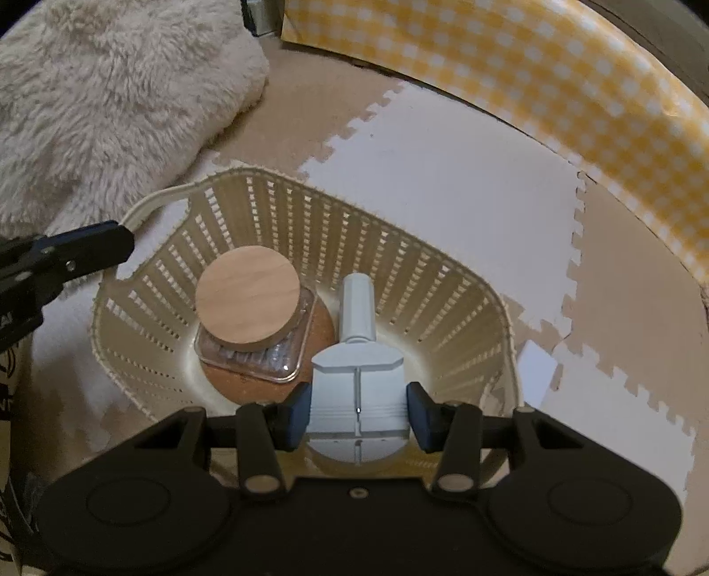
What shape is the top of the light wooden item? It is round.
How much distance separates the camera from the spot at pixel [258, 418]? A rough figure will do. 3 inches
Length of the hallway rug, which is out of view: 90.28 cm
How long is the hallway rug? 90.28 cm
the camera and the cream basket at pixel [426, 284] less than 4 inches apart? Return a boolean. false
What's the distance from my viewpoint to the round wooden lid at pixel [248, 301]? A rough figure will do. 7 inches
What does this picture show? A black gripper is over a cream plastic basket with a few items in it, on a floor of white and tan interlocking foam tiles.
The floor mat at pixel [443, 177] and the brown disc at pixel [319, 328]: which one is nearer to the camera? the brown disc
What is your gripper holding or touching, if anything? It has a pale grey-white object with a handle-like part between its jaws.
